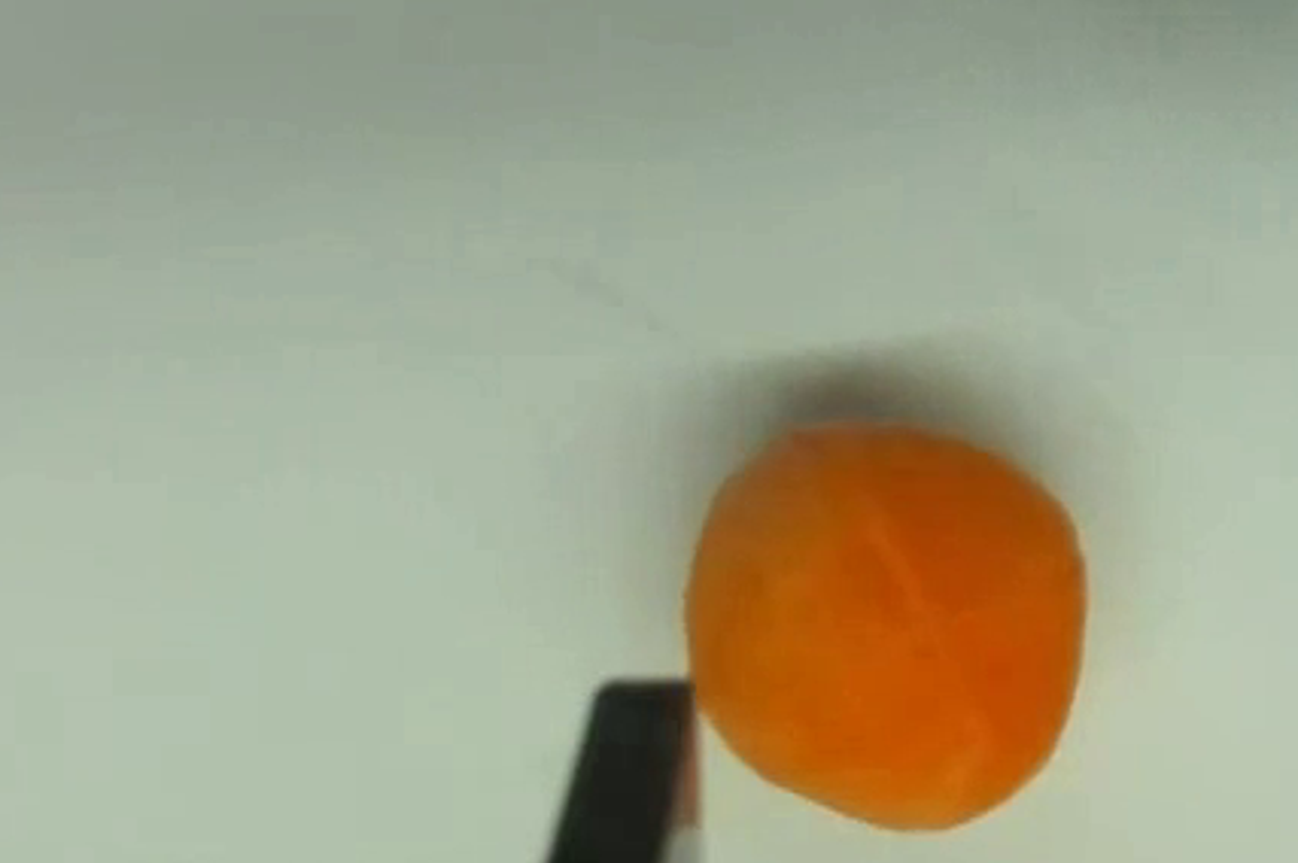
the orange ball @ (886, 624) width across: 5.4 centimetres
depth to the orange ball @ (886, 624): 29.4 centimetres
